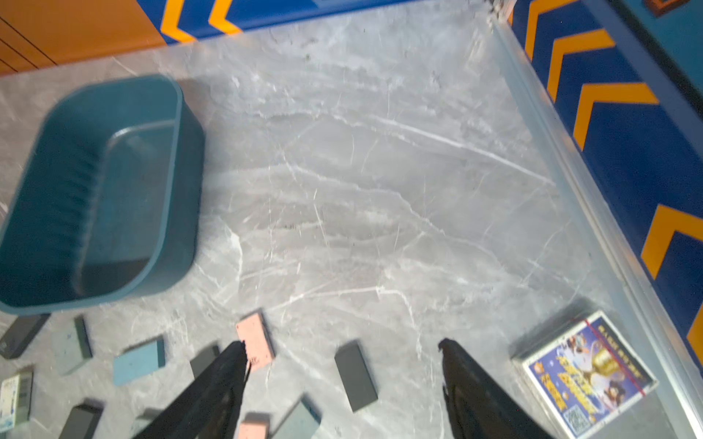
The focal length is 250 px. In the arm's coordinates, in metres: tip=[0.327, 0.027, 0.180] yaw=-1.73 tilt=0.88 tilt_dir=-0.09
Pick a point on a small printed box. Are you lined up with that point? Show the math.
Small printed box: pixel (586, 374)
Going straight down, the gripper lands at: (357, 341)
Gap right in the picture ~ 0.192 m
Gap up in the picture ~ -0.020 m
Picture right, in the arm's axes = (cos(yaw), sin(yaw)) = (cos(-1.73), sin(-1.73)) = (-0.159, -0.987)
Picture up, in the arm's axes = (-sin(yaw), cos(yaw)) = (0.987, -0.159)
Move = gap right * picture right + gap up * picture up = 0.192 * (-0.159, -0.987) + (-0.020) * (0.987, -0.159) = (-0.050, -0.186) m
Goal = tip + move = (0.327, 0.027) + (-0.050, -0.186) = (0.277, -0.159) m
Length of the move = sqrt((-0.050)**2 + (-0.186)**2) = 0.193 m
Lined up (within 0.02 m)? 0.193 >= 0.02, so no
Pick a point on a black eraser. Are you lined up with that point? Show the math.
Black eraser: pixel (355, 375)
Going straight down, the gripper lands at: (357, 341)
Gap right in the picture ~ -0.002 m
Gap up in the picture ~ -0.027 m
Picture right, in the arm's axes = (cos(yaw), sin(yaw)) = (cos(-1.73), sin(-1.73)) = (-0.159, -0.987)
Picture up, in the arm's axes = (-sin(yaw), cos(yaw)) = (0.987, -0.159)
Move = gap right * picture right + gap up * picture up = -0.002 * (-0.159, -0.987) + (-0.027) * (0.987, -0.159) = (-0.026, 0.006) m
Goal = tip + move = (0.327, 0.027) + (-0.026, 0.006) = (0.301, 0.033) m
Length of the move = sqrt((-0.026)**2 + 0.006**2) = 0.027 m
Lined up (within 0.02 m)? 0.027 >= 0.02, so no
